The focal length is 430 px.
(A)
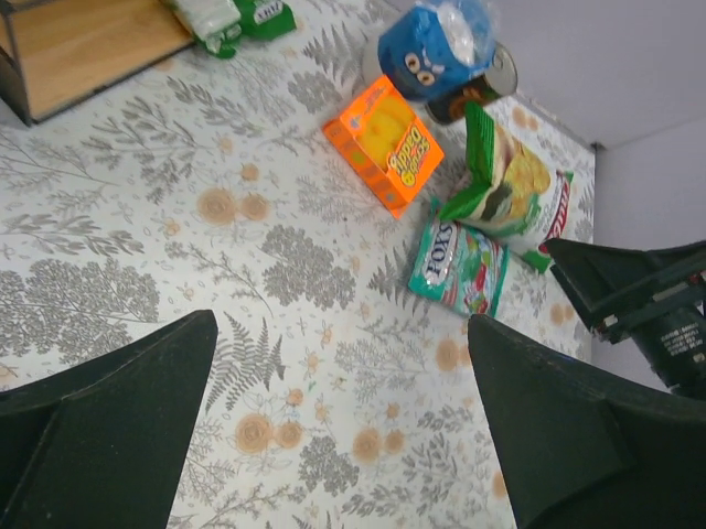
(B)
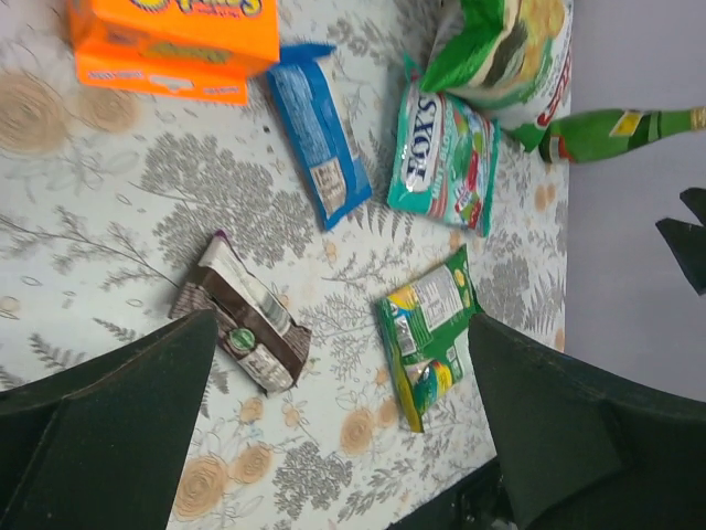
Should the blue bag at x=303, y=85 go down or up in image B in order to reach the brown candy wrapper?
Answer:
down
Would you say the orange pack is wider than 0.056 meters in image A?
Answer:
yes
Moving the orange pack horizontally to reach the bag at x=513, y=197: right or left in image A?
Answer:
right
